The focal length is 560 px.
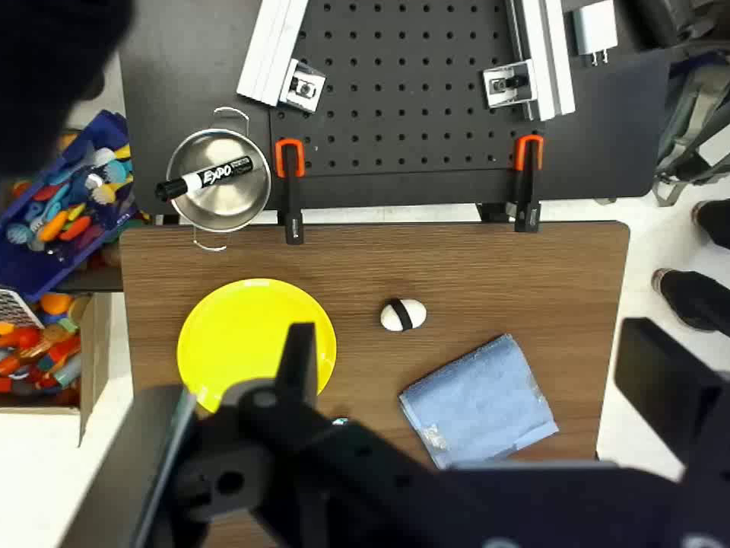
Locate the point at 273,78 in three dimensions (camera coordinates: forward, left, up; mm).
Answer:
(567, 92, 198)

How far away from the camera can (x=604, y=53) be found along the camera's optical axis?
62.3 centimetres

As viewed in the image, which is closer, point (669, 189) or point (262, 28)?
point (262, 28)

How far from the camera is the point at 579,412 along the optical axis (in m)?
0.799

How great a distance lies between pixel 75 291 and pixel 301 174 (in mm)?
791

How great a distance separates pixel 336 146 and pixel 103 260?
2.490 feet

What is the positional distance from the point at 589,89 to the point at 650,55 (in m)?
0.081

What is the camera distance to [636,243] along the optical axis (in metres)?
1.500

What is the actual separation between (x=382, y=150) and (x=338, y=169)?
0.171 feet

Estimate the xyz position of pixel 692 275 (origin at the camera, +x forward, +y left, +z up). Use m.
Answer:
(1.461, -0.865, -0.005)

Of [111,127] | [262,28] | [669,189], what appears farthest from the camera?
[669,189]

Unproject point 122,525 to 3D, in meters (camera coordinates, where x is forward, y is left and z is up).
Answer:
(0.082, 0.035, -0.037)

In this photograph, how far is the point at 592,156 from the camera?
2.177 feet

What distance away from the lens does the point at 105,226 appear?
108.4cm

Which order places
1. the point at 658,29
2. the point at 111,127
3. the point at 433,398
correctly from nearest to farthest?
1. the point at 658,29
2. the point at 433,398
3. the point at 111,127

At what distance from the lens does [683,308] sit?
4.777 ft

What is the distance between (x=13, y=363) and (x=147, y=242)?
0.843 meters

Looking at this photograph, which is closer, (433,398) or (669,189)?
(433,398)

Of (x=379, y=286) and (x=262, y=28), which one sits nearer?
(x=262, y=28)

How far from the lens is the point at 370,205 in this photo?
63.8cm

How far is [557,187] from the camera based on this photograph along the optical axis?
668 mm

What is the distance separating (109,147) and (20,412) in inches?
24.90

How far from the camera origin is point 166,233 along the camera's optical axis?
0.632m
